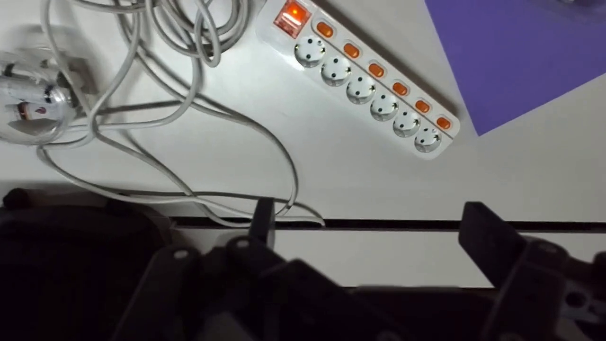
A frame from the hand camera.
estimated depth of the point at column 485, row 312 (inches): 3.5
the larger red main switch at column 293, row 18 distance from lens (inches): 16.3
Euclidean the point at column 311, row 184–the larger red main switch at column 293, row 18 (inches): 10.4
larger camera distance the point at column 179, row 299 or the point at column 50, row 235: point at column 50, row 235
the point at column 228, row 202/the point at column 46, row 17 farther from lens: point at column 228, row 202
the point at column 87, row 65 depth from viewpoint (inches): 18.5
